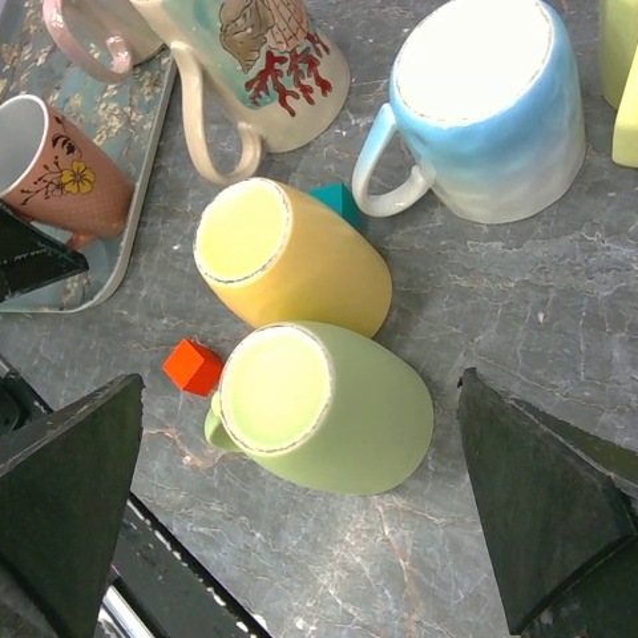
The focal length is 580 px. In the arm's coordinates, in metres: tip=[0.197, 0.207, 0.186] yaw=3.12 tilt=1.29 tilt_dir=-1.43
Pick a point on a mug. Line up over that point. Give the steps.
Mug: at (322, 406)
Going straight down, the gripper lands at: (462, 460)
Offset right in the picture ≈ -0.030 m
Offset up in the picture ≈ 0.012 m
Picture right, in the arm's axes = (cos(yaw), sin(yaw)) = (cos(3.12), sin(3.12)) = (-1.000, 0.022)
Picture up, in the arm's axes = (-sin(yaw), cos(yaw)) = (-0.022, -1.000)
Move = offset right × picture right + offset up × picture up = -0.030 × (-1.000, 0.022) + 0.012 × (-0.022, -1.000) = (0.030, -0.013) m
New position = tip + move = (0.197, 0.207) + (0.030, -0.013) = (0.227, 0.194) m
Length of the move = √(0.030² + (-0.013)²) = 0.033 m
Lined up already (within 0.02 m)? 0.033 ≥ 0.02, so no
